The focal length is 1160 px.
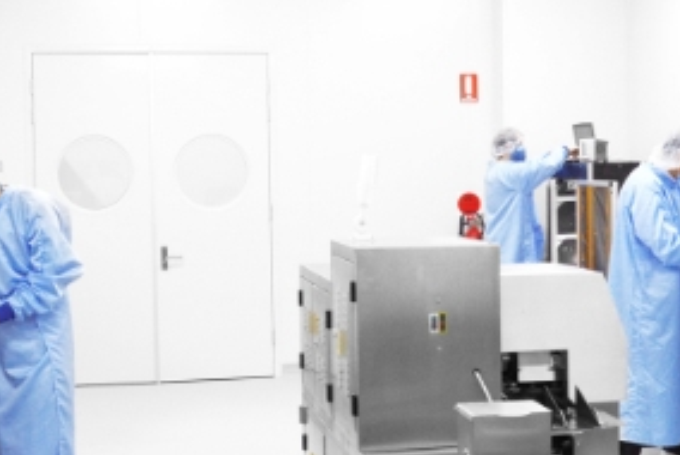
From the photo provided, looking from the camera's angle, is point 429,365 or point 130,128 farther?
point 130,128

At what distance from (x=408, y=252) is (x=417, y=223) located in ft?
16.2

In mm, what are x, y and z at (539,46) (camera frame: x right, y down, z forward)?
(1259, -1138, 7246)

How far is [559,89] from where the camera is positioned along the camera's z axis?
23.8 feet

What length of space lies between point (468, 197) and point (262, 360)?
1.65 m

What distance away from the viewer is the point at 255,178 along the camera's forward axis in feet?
24.2

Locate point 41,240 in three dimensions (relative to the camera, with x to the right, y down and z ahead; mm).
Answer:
(-935, 42, 3794)

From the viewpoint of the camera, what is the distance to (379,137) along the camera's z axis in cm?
747

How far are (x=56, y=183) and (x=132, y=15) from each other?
1118 millimetres

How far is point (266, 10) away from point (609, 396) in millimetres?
5124

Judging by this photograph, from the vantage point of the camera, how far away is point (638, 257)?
185 inches

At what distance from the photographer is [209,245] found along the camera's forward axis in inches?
289

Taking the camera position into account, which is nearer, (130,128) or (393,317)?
(393,317)

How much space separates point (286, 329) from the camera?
24.3ft

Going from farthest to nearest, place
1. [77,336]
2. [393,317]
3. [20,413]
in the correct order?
[77,336] → [20,413] → [393,317]

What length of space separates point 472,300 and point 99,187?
16.3ft

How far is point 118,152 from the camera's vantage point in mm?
7287

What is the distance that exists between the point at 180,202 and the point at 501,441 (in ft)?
18.4

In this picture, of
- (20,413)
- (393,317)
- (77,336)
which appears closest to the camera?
(393,317)

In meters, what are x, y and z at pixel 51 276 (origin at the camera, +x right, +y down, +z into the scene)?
(-0.90, 0.15, 3.76)

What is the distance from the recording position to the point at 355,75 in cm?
744

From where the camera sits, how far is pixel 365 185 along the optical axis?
10.7 feet
